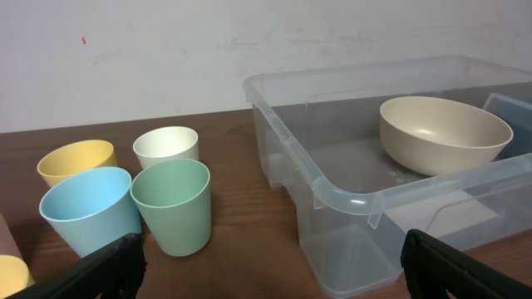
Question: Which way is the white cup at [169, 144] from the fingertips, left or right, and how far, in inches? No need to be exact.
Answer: left: 5 in

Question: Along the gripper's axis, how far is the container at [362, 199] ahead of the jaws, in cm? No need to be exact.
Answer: approx. 6 cm

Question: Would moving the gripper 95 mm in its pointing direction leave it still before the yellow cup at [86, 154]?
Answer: yes

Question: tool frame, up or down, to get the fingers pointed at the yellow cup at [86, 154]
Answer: down

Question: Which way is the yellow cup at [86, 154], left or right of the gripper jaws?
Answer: left

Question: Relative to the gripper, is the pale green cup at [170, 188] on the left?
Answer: yes

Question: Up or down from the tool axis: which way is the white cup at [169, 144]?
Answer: down

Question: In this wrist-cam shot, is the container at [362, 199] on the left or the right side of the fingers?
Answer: right

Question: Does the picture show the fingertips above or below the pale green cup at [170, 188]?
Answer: below

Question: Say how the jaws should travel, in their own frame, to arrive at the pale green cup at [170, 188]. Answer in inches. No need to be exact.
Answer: left: 4 in, down: 4 in, forward: 7 in

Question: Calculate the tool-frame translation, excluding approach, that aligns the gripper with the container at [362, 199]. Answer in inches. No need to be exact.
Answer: right: 2 in, down: 1 in

